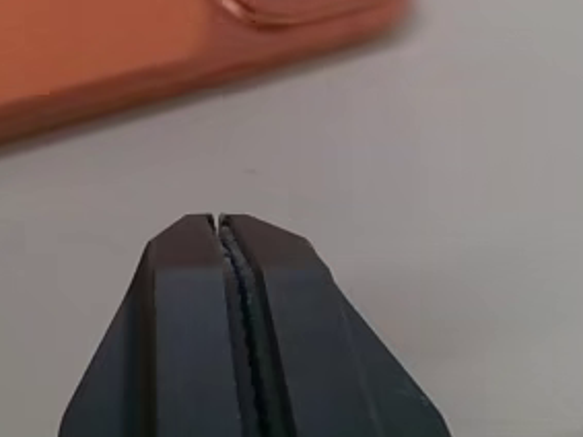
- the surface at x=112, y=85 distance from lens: 18 cm
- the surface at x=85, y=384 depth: 7 cm
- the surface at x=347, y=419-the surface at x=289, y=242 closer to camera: the surface at x=347, y=419
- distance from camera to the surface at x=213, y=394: 7 cm
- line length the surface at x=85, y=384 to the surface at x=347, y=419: 2 cm
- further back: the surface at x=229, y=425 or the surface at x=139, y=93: the surface at x=139, y=93
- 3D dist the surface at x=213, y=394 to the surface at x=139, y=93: 12 cm
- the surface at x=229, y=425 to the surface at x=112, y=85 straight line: 12 cm
